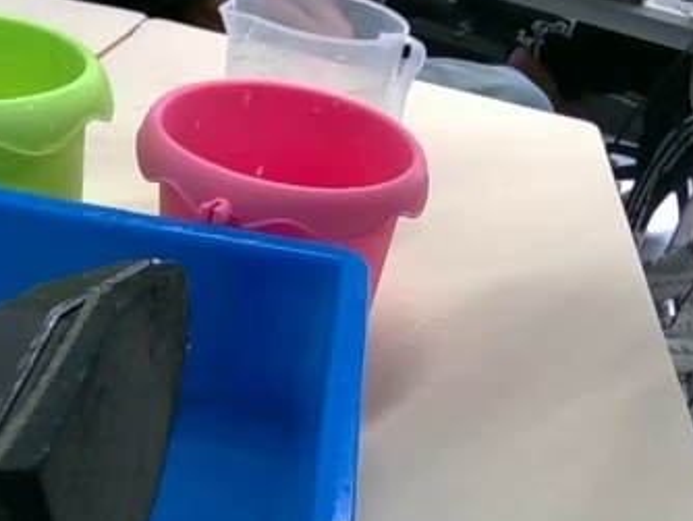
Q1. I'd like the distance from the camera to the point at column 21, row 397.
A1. about 6.4 cm

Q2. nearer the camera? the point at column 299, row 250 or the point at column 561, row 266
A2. the point at column 299, row 250

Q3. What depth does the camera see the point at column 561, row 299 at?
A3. about 44.2 cm

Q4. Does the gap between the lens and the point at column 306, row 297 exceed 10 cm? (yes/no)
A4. yes

